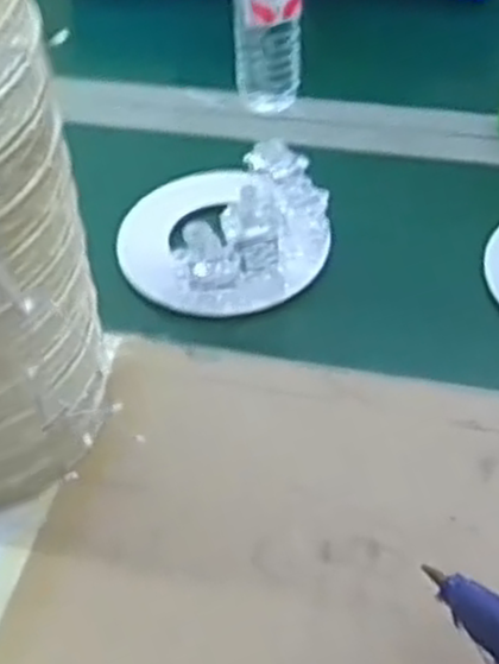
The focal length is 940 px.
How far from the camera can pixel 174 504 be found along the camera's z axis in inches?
28.16

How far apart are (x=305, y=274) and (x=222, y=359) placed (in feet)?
0.372

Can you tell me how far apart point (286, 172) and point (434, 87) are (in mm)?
510

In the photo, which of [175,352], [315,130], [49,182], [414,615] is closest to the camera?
[49,182]

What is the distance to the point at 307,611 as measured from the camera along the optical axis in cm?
62.5

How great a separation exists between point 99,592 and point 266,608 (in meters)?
0.114

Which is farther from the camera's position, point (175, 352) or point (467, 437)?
point (175, 352)

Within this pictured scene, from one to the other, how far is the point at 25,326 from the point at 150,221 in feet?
1.095

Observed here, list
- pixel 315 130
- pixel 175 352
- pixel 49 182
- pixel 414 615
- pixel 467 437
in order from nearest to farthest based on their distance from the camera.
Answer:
1. pixel 49 182
2. pixel 414 615
3. pixel 467 437
4. pixel 175 352
5. pixel 315 130

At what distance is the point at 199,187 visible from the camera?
35.80 inches

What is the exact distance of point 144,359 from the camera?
80.6 cm

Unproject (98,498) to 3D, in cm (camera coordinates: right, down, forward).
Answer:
(-11.7, 12.8, 72.2)

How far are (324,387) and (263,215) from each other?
0.499 feet

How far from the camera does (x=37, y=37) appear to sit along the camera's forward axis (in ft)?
1.730

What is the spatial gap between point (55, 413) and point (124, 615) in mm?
143

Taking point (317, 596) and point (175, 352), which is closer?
point (317, 596)

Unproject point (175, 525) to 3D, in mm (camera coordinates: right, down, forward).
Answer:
(-55, 142, 690)

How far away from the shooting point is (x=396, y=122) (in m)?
1.030

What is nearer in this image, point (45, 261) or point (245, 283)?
point (45, 261)

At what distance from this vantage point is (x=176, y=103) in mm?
1088

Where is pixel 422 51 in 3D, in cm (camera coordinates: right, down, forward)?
(23.6, -38.4, 129.8)

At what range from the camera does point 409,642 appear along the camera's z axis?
0.613m

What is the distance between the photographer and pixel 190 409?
2.543ft
